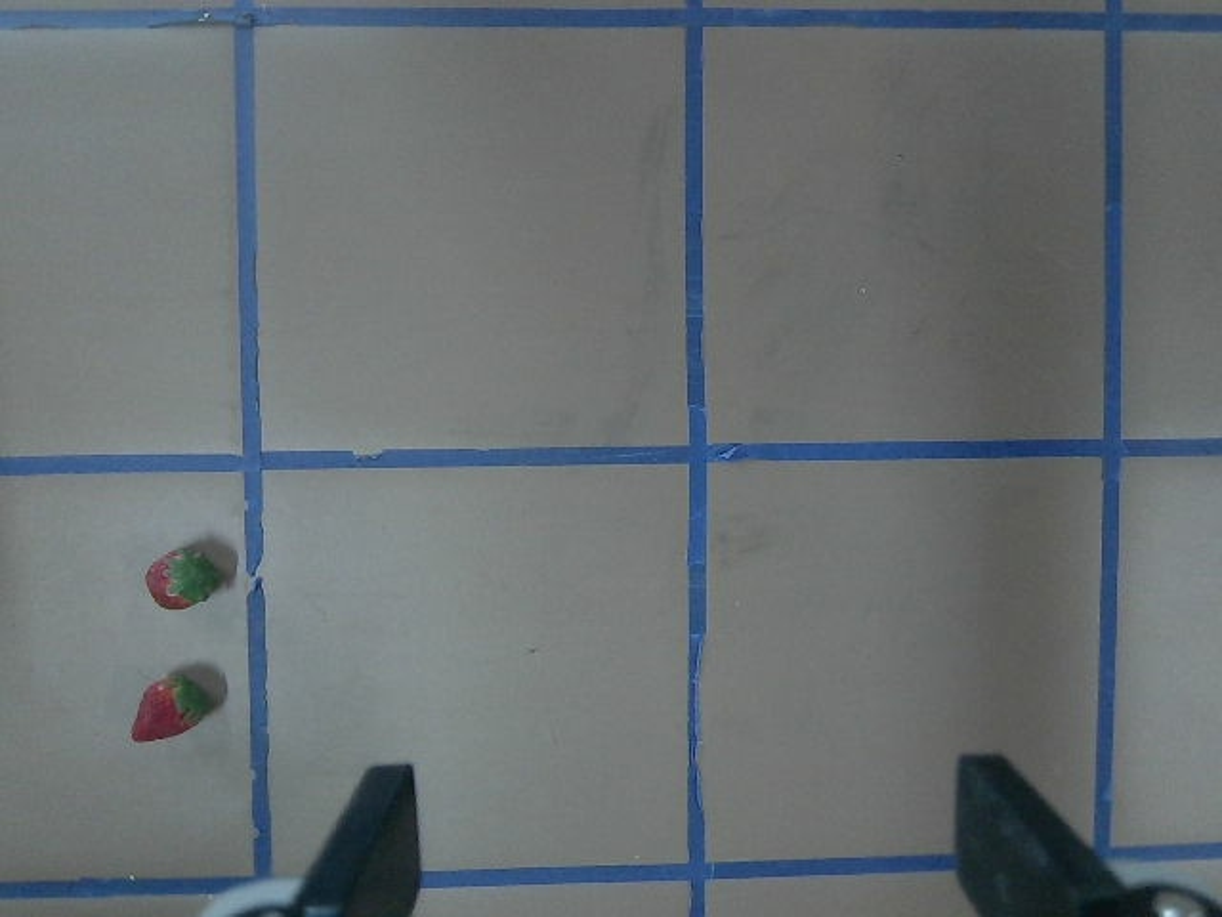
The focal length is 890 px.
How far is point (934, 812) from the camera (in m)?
0.511
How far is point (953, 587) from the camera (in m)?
0.505
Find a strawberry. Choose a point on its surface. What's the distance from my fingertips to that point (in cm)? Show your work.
Where the fingertips would meet: at (680, 781), depth ≈ 16.0 cm
Strawberry: at (176, 702), depth ≈ 46.9 cm
Forward = object depth - fingertip depth = 46.9 - 16.0 = 30.9 cm
Right of the fingertips ≈ -24.4 cm
Down from the fingertips ≈ 7.0 cm
Total distance = √(forward² + right² + down²) = √(30.9² + (-24.4)² + 7.0²) = 40.0 cm
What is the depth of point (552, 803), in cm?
50.0
